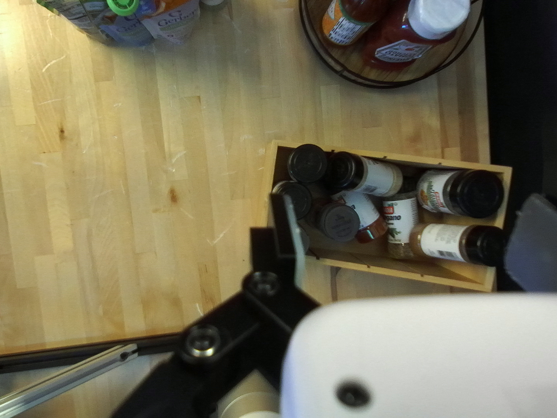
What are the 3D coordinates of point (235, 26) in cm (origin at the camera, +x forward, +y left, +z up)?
(55.3, 6.0, 25.2)

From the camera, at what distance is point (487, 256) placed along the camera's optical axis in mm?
461

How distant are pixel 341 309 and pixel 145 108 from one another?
1.696 feet

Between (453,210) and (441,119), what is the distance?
6.80 inches

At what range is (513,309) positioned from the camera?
0.093 m

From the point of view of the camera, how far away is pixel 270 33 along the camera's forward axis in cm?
56.1

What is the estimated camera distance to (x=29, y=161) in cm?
52.7

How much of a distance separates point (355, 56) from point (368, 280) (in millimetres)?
316

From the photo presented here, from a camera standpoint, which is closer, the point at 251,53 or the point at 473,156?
the point at 251,53

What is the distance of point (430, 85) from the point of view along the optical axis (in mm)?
601

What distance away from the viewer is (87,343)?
22.09 inches

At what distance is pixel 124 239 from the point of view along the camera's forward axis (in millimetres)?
556

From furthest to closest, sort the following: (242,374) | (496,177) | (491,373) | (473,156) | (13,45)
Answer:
(473,156), (13,45), (496,177), (242,374), (491,373)

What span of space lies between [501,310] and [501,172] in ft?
1.488

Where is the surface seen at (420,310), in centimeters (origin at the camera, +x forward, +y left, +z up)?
(9.3, -3.1, -2.2)

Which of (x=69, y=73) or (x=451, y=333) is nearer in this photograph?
(x=451, y=333)

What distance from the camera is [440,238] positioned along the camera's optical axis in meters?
0.508

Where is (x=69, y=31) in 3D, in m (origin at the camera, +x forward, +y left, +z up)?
(0.520, 0.282, 0.241)

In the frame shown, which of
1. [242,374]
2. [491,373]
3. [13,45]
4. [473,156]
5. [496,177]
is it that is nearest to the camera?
[491,373]

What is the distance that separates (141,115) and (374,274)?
40.4cm

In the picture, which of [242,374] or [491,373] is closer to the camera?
[491,373]

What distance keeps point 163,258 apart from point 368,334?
0.516m

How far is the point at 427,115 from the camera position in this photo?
60.4 cm
